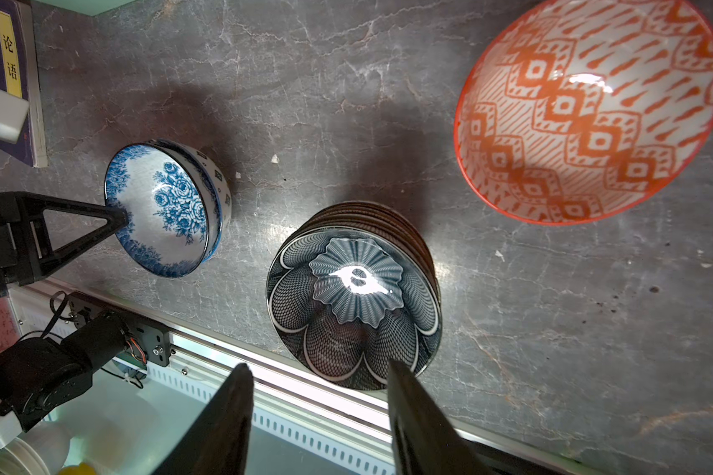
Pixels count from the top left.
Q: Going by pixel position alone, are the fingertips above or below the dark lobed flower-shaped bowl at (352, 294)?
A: below
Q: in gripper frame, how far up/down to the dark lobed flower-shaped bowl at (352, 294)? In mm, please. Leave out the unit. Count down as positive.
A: 65
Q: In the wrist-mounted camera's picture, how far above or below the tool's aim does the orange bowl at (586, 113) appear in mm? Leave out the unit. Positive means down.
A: -63
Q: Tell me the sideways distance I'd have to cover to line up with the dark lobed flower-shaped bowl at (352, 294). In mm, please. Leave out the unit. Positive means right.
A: 28
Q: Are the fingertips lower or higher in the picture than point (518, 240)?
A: lower
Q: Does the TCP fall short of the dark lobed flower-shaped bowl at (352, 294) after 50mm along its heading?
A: yes
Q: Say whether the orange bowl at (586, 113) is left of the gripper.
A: no
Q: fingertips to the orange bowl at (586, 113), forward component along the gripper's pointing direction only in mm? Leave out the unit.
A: 135
